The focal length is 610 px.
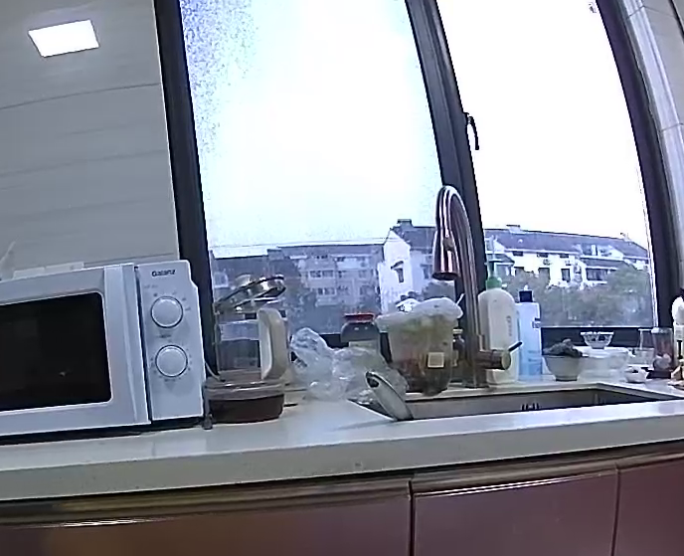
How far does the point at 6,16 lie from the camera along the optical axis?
48.14 inches

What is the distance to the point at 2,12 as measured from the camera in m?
1.222

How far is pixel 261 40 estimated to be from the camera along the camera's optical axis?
4.884 feet

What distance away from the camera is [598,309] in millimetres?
1676

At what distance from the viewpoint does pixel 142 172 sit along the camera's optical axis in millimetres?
1259

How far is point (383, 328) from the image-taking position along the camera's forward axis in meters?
1.296

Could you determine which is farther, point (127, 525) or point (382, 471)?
point (382, 471)

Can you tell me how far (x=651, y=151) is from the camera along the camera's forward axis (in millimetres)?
1770

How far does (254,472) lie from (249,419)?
0.240 metres

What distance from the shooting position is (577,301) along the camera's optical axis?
5.434 feet

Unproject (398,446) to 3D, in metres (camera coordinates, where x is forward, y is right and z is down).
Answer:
(0.735, 0.073, 0.202)

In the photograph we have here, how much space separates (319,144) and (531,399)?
762mm

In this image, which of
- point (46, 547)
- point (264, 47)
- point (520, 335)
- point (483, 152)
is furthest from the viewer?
point (483, 152)

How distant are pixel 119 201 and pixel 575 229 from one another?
121.3 centimetres

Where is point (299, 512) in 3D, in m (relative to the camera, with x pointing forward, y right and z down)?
(0.695, -0.046, 0.280)

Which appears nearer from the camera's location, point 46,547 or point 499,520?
point 46,547

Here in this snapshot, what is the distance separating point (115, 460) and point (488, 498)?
0.480 m

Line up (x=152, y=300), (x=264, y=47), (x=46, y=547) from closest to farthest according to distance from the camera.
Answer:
(x=46, y=547) → (x=152, y=300) → (x=264, y=47)

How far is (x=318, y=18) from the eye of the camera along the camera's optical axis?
153.4cm

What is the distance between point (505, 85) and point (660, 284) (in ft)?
2.398

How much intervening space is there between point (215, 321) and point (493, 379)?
60.5 centimetres

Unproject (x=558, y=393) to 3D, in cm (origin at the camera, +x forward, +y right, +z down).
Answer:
(126.8, 48.0, 21.8)
